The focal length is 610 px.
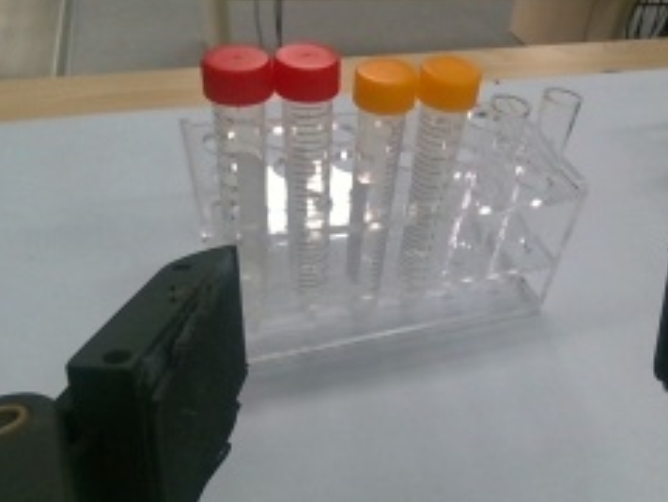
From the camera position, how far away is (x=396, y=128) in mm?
206

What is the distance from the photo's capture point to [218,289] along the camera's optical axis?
86 millimetres

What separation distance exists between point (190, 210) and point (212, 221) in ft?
0.40

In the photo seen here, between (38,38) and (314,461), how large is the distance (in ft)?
7.30

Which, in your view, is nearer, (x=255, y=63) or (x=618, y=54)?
(x=255, y=63)

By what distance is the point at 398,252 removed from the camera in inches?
9.79

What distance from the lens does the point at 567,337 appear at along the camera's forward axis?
0.914 ft

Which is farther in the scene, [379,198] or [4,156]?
[4,156]

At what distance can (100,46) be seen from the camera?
2077 millimetres

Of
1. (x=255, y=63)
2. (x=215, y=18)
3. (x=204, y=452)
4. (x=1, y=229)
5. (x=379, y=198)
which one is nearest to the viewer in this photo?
(x=204, y=452)

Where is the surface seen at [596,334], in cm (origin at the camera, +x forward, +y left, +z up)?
(28.0, -12.5, -3.9)

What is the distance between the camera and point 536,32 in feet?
6.93

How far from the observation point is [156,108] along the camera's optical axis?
0.46 m

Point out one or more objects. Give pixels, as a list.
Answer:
- clear plastic rack (393, 241)

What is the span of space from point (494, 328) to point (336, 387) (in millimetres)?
81

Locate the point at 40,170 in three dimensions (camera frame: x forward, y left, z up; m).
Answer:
(0.358, 0.162, 0.044)

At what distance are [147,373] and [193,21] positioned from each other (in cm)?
239.3

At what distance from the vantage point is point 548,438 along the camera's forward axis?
0.24m
